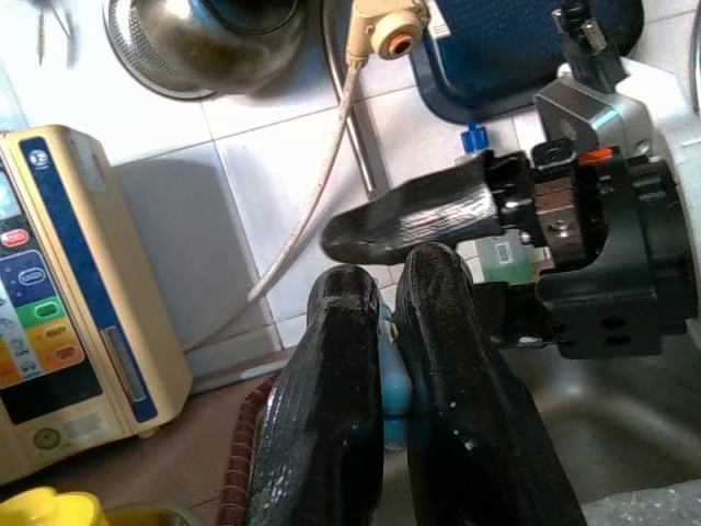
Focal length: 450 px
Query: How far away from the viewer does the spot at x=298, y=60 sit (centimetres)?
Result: The depth is 54.0 cm.
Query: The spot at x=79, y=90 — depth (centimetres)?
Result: About 50.7 cm.
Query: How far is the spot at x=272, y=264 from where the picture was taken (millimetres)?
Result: The camera is 555 mm from the spot at x=272, y=264.
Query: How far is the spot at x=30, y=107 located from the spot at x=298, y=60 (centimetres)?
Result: 31.2 cm
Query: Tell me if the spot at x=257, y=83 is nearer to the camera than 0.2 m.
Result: no
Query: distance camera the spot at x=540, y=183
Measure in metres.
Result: Depth: 0.123 m.
